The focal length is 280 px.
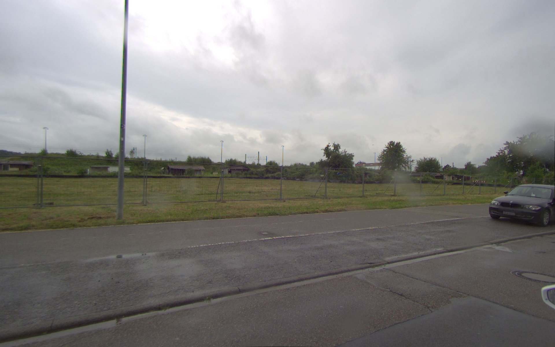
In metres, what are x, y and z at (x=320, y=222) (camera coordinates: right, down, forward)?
(1.23, 1.34, 8.56)

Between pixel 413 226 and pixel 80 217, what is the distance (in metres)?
9.46

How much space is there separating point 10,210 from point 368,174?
6176cm

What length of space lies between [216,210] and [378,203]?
786 cm

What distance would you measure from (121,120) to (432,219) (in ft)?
34.7

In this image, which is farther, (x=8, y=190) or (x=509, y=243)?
(x=8, y=190)

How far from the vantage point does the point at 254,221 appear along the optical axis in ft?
27.5

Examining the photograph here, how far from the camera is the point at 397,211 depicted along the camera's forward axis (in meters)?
11.3

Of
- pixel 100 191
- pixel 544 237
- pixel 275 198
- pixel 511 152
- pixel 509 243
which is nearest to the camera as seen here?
pixel 509 243

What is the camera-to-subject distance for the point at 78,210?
8.67 meters

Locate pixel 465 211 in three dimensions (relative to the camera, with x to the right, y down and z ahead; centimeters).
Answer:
(795, 147, 1220)

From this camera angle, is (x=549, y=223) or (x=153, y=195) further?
(x=153, y=195)

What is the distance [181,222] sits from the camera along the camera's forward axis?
783 cm

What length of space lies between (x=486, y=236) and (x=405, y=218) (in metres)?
2.43

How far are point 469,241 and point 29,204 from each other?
13954 millimetres

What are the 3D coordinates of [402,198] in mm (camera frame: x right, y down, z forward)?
(6748, 1228, 15634)

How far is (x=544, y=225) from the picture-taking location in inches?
380

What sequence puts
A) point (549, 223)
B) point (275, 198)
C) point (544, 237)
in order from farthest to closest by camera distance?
point (275, 198) → point (549, 223) → point (544, 237)

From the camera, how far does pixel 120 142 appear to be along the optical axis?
27.6ft

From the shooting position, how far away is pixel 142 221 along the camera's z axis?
7.89 m

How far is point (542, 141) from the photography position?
61703mm

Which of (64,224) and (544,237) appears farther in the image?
(544,237)

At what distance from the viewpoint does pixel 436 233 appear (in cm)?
754
